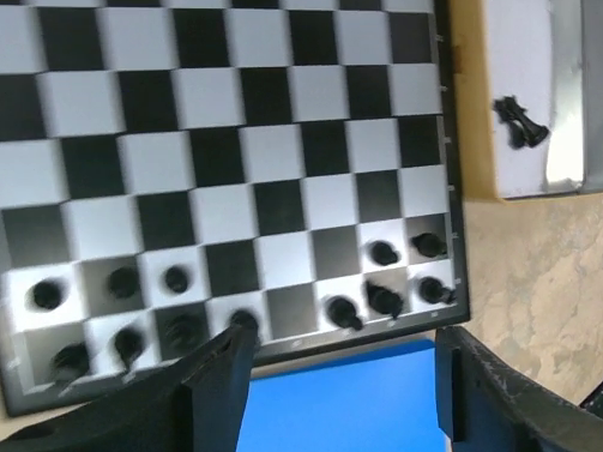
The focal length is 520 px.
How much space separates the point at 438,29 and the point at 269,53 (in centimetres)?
11.0

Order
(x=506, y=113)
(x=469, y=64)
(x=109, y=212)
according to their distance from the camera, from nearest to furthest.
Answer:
(x=109, y=212), (x=469, y=64), (x=506, y=113)

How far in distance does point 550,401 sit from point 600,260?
0.360 meters

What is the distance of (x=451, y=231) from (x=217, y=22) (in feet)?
0.620

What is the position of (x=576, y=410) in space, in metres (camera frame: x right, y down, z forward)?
(0.047, 0.031, 0.080)

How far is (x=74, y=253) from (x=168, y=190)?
57 mm

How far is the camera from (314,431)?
0.329m

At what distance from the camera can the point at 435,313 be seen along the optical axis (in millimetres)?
337

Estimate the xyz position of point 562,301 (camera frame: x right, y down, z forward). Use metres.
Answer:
(0.206, 0.059, 0.380)

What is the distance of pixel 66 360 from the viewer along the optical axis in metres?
0.288

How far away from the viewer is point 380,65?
12.49 inches

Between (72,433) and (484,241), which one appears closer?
(72,433)

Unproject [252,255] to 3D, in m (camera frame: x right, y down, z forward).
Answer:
(-0.027, 0.018, 0.307)

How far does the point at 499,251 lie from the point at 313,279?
146mm

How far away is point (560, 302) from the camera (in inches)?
14.91

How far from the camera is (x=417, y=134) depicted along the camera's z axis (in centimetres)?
32.6

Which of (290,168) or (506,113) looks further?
(506,113)

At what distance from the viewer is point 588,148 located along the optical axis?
0.364 meters

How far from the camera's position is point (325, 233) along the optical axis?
0.316 meters

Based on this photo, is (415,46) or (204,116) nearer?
(204,116)

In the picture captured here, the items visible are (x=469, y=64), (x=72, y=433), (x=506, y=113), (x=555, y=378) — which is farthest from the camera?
(x=555, y=378)

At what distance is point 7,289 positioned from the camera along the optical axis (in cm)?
28.1

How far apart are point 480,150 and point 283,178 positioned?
12.4cm
